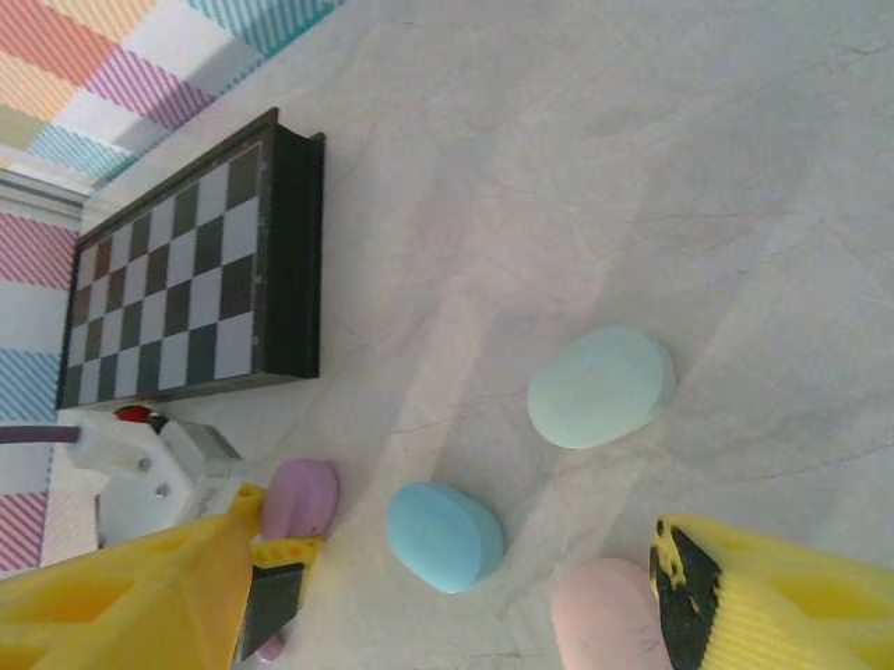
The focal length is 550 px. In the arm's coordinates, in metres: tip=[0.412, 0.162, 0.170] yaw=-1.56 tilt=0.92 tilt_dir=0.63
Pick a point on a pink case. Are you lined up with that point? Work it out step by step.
Pink case: at (608, 621)
Going straight down, the gripper lands at: (690, 503)
Offset right in the picture ~ -0.026 m
Offset up in the picture ~ -0.041 m
Picture right, in the arm's axes = (cos(yaw), sin(yaw)) = (cos(-1.56), sin(-1.56)) = (0.011, -1.000)
Picture up, in the arm's axes = (-sin(yaw), cos(yaw)) = (1.000, 0.011)
Move = offset right * picture right + offset up * picture up = -0.026 * (0.011, -1.000) + (-0.041) * (1.000, 0.011) = (-0.041, 0.026) m
Goal = tip + move = (0.412, 0.162) + (-0.041, 0.026) = (0.371, 0.188) m
Distance to move = sqrt((-0.041)**2 + 0.026**2) = 0.049 m
Lined up (within 0.02 m)? 0.049 >= 0.02, so no
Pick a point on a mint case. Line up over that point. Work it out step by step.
Mint case: at (599, 387)
Going straight down, the gripper lands at: (690, 503)
Offset right in the picture ~ -0.023 m
Offset up in the picture ~ 0.045 m
Picture right, in the arm's axes = (cos(yaw), sin(yaw)) = (cos(-1.56), sin(-1.56)) = (0.011, -1.000)
Picture up, in the arm's axes = (-sin(yaw), cos(yaw)) = (1.000, 0.011)
Move = offset right * picture right + offset up * picture up = -0.023 * (0.011, -1.000) + 0.045 * (1.000, 0.011) = (0.045, 0.023) m
Goal = tip + move = (0.412, 0.162) + (0.045, 0.023) = (0.457, 0.185) m
Distance to move = sqrt(0.045**2 + 0.023**2) = 0.051 m
Lined up already (within 0.02 m)? 0.051 >= 0.02, so no
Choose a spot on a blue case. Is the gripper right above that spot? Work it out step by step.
Blue case: at (444, 536)
Going straight down, the gripper lands at: (690, 503)
Offset right in the picture ~ -0.101 m
Offset up in the picture ~ -0.015 m
Picture right, in the arm's axes = (cos(yaw), sin(yaw)) = (cos(-1.56), sin(-1.56)) = (0.011, -1.000)
Picture up, in the arm's axes = (-sin(yaw), cos(yaw)) = (1.000, 0.011)
Move = offset right * picture right + offset up * picture up = -0.101 * (0.011, -1.000) + (-0.015) * (1.000, 0.011) = (-0.016, 0.101) m
Goal = tip + move = (0.412, 0.162) + (-0.016, 0.101) = (0.396, 0.263) m
Distance to move = sqrt((-0.016)**2 + 0.101**2) = 0.102 m
Lined up (within 0.02 m)? 0.102 >= 0.02, so no
